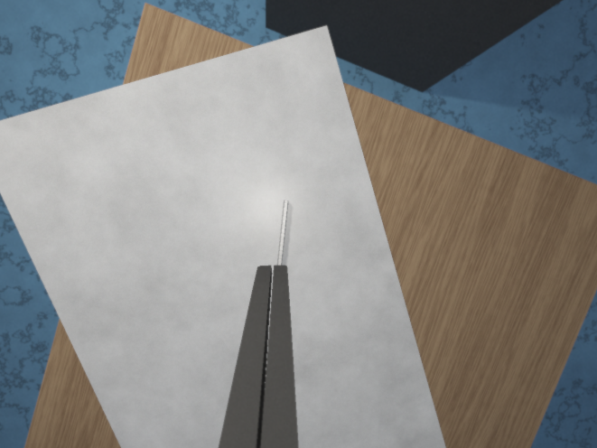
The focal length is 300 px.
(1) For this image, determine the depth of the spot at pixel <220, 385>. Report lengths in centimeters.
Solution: roughly 28cm
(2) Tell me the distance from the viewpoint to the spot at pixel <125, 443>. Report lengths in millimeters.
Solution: roughly 277mm
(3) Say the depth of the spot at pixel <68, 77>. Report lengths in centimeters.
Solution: roughly 86cm
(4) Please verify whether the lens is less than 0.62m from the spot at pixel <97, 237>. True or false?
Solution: true
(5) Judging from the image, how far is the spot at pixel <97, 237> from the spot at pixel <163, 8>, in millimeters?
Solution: roughly 906mm
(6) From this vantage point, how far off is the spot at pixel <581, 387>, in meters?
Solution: roughly 1.16m
